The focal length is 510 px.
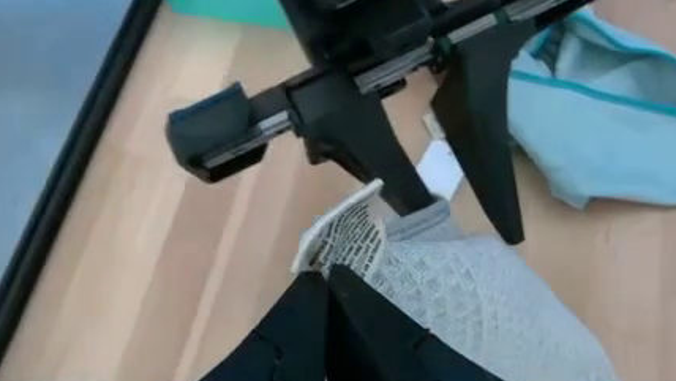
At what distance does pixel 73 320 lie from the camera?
0.402m

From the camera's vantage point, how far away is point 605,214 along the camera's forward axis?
1.404ft

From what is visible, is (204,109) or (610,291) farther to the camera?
(610,291)

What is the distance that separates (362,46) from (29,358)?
1.238 ft

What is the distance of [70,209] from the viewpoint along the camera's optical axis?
1.453ft

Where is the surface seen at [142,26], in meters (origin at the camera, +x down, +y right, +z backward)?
(-0.172, -0.205, -0.518)

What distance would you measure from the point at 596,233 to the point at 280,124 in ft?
1.040

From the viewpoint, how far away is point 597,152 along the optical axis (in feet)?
1.352

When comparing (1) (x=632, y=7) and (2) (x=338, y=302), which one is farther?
(1) (x=632, y=7)

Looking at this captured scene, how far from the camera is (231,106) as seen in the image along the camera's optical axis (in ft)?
0.642

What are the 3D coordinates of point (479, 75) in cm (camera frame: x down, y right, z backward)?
(-4.5, 5.5, -21.0)

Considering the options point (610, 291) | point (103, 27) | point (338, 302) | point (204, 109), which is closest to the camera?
point (338, 302)

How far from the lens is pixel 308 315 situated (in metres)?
0.079

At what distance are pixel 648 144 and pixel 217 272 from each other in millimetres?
352

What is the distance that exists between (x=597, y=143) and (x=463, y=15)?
0.252 m

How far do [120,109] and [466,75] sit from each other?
38.5cm

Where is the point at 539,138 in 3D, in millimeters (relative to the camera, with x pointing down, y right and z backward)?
(-40, 153, -414)

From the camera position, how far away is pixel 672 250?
1.360 ft

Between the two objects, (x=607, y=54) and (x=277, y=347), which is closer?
(x=277, y=347)

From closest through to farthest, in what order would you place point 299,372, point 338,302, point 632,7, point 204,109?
point 299,372 < point 338,302 < point 204,109 < point 632,7

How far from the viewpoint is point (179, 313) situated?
0.403m

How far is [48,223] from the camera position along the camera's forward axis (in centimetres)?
42.2

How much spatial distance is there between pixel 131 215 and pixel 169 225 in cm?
3.8
